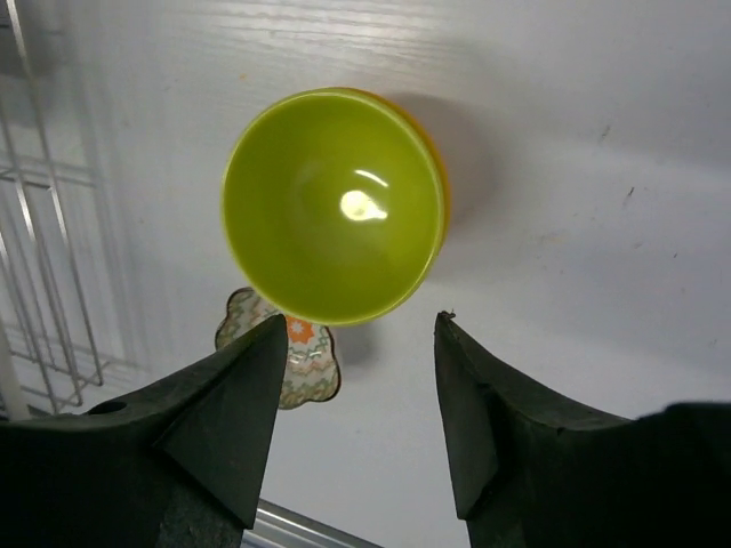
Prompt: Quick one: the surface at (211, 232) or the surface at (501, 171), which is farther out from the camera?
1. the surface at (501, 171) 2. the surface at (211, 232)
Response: 2.

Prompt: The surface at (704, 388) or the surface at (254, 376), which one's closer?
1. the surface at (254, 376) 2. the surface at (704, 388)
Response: 1.

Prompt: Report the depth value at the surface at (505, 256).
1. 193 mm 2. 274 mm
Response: 2.

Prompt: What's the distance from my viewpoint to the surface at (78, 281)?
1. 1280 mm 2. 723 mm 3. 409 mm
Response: 3.

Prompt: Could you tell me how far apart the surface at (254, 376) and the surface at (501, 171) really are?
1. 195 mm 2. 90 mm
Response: 1.

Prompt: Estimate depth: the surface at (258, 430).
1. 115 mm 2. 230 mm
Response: 1.

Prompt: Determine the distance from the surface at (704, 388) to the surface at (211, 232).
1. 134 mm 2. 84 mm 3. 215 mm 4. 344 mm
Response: 4.

